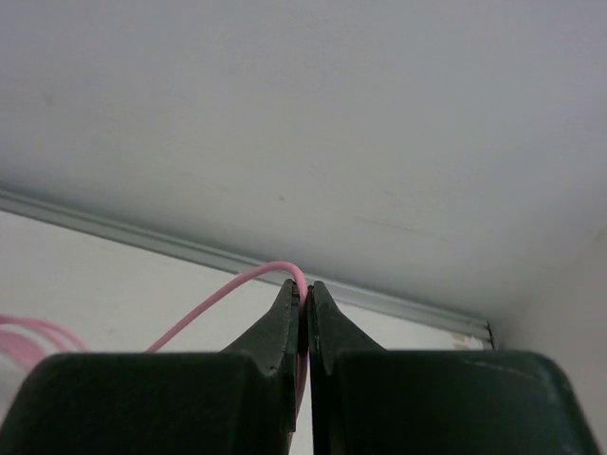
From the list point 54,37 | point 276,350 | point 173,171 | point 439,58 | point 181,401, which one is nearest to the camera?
point 181,401

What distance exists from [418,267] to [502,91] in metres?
0.34

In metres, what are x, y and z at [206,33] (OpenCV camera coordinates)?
(-0.124, -0.251, 0.475)

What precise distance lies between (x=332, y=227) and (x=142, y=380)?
2.078 ft

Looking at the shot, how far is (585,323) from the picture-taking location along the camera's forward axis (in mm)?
571

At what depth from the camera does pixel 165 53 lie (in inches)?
19.82

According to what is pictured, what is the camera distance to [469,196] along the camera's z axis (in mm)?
565

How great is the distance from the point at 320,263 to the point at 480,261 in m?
0.29

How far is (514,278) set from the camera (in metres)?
0.66

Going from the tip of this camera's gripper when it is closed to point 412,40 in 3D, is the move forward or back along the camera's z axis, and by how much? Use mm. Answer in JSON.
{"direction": "forward", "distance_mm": 286}

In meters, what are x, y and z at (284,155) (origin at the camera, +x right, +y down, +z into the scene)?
(-0.031, -0.114, 0.580)

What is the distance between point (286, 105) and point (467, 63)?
235 mm

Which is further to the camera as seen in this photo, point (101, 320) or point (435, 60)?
point (101, 320)

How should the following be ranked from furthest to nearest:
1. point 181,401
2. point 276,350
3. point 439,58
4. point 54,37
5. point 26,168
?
1. point 26,168
2. point 54,37
3. point 439,58
4. point 276,350
5. point 181,401

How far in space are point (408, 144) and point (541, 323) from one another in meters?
0.43

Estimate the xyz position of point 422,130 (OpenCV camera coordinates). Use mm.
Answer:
(162, -135, 508)

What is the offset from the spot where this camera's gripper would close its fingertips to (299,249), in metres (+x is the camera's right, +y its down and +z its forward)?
(-0.007, 0.016, 0.568)

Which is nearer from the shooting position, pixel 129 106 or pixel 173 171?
pixel 129 106

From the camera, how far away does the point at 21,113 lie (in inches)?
24.36

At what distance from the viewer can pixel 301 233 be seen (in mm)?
686

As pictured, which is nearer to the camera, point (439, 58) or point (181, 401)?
point (181, 401)

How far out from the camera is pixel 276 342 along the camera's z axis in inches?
3.30

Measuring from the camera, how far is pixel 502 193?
0.55 metres

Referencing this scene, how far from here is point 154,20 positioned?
475mm

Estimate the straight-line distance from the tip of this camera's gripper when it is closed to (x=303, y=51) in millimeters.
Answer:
403

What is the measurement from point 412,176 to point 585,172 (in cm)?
23.0

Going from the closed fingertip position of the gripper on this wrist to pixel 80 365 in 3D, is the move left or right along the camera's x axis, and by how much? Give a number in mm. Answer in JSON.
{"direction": "left", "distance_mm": 18}
